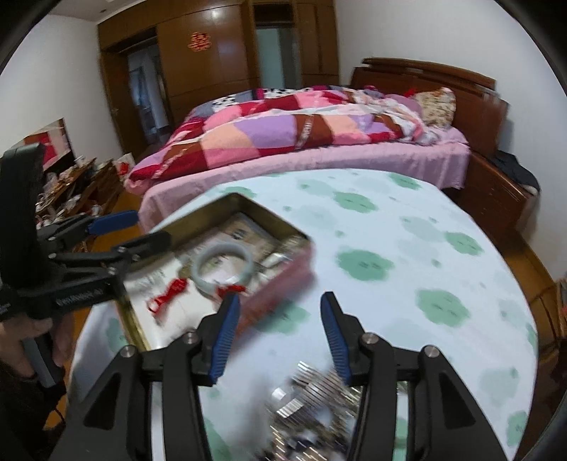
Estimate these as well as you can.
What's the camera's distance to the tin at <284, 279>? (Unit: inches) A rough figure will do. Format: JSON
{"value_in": 8}

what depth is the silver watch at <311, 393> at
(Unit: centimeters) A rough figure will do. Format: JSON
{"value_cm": 14}

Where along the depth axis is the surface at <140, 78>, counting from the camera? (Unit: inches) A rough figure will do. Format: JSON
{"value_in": 106}

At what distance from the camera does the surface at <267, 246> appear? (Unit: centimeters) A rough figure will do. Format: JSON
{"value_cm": 27}

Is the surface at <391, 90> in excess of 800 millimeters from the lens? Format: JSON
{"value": true}

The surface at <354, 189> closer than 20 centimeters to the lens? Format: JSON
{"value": false}

